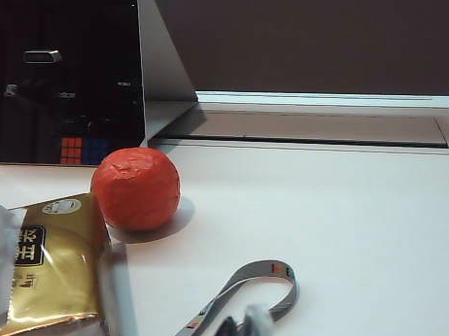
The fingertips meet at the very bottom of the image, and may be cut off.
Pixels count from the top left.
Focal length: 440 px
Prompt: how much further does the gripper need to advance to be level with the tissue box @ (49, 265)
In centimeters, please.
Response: 12.1

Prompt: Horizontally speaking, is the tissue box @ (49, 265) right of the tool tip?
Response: no

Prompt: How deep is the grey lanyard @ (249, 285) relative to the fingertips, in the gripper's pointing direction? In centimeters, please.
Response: 16.6

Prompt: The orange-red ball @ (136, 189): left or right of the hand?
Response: left

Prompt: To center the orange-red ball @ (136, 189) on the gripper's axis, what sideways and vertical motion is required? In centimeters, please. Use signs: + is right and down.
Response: -11.2, 12.8

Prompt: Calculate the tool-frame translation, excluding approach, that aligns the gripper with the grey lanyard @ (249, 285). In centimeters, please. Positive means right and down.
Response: -1.9, 17.5

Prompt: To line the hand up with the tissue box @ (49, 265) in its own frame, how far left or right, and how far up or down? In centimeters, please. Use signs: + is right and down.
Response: -13.0, 10.9

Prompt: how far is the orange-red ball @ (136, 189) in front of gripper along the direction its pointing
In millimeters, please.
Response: 221

